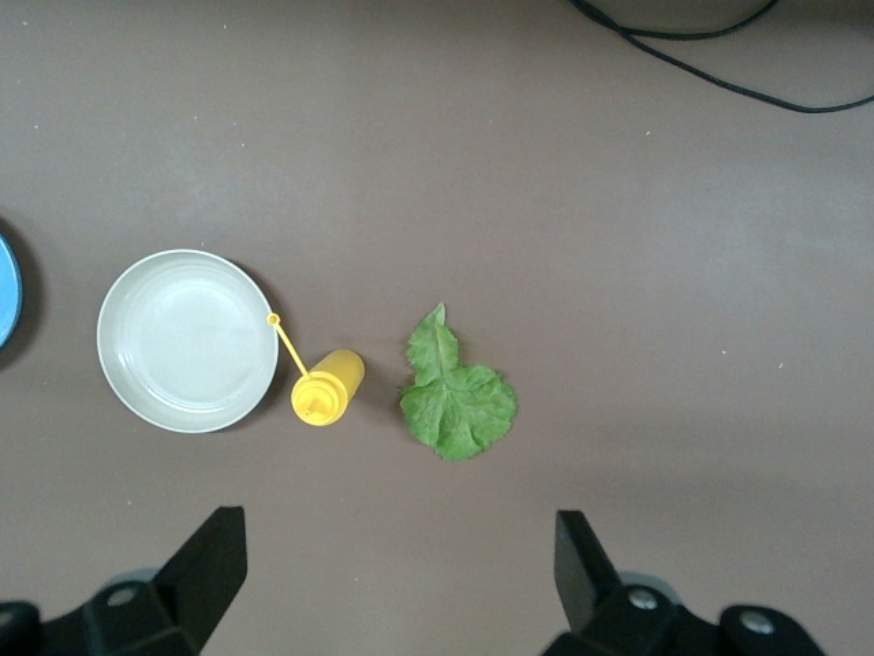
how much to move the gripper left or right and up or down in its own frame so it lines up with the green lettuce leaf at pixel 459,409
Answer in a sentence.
To line the gripper up with the green lettuce leaf at pixel 459,409 in its own frame, it should move 3.5 cm to the right and 7.2 cm down.
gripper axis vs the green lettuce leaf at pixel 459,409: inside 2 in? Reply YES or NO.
NO.
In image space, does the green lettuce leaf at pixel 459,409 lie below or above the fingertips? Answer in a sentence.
In the image, the green lettuce leaf at pixel 459,409 is above the fingertips.
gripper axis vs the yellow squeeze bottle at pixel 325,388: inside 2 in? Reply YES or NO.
NO.
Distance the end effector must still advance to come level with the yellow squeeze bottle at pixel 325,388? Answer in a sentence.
To be level with the yellow squeeze bottle at pixel 325,388, the gripper must still advance 26.7 cm.
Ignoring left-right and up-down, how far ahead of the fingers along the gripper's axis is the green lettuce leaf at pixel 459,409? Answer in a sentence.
Only counting the approach direction, the green lettuce leaf at pixel 459,409 is forward of the fingertip plane by 39.8 cm.
